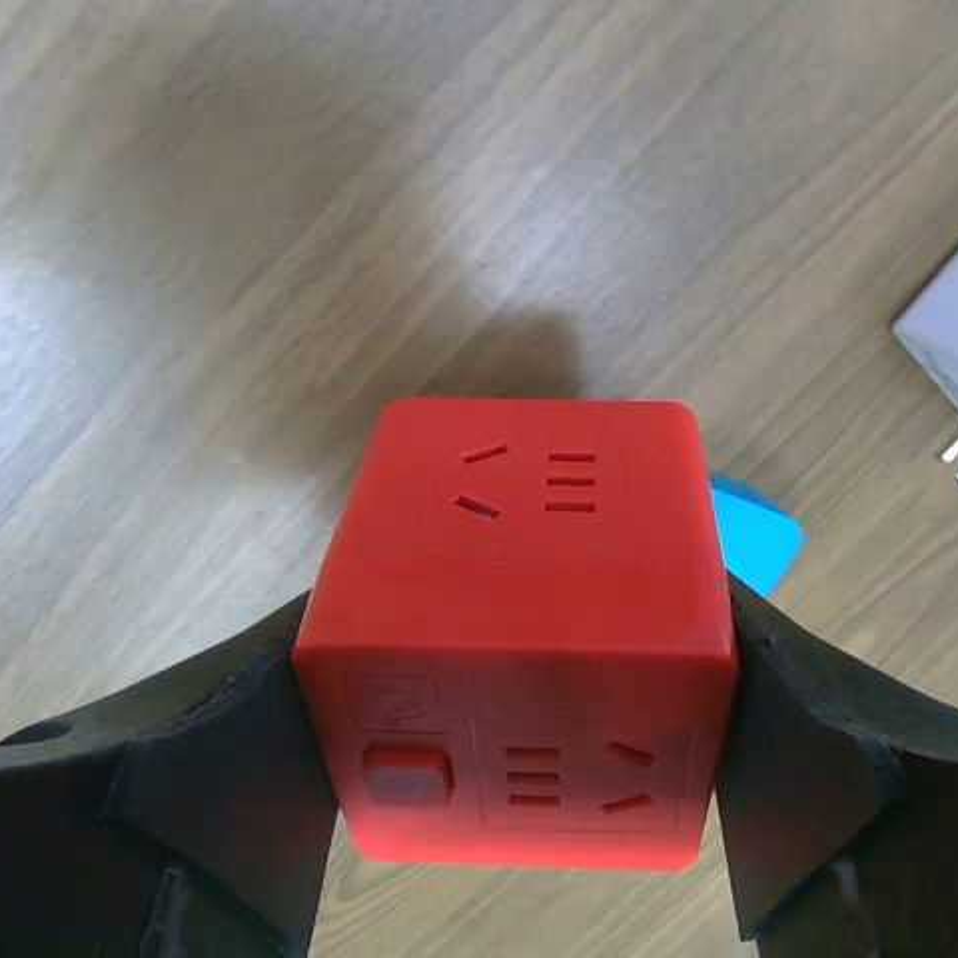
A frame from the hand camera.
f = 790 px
The width across the red block near (517, 657) works out to 5 centimetres.
The red block near (517, 657) has a depth from the camera of 10 centimetres.
